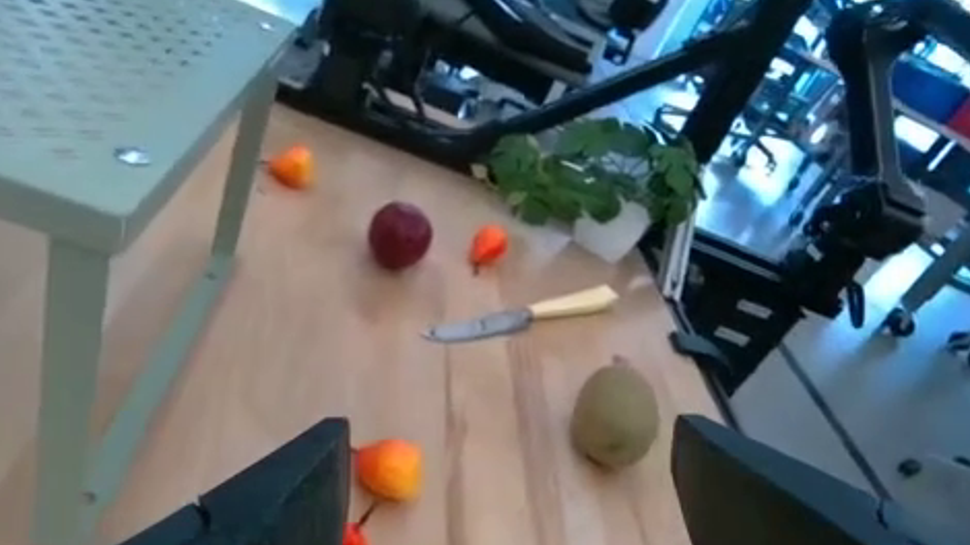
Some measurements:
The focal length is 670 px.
The camera sees the kiwi seen at (613, 422) at a depth of 15 inches.
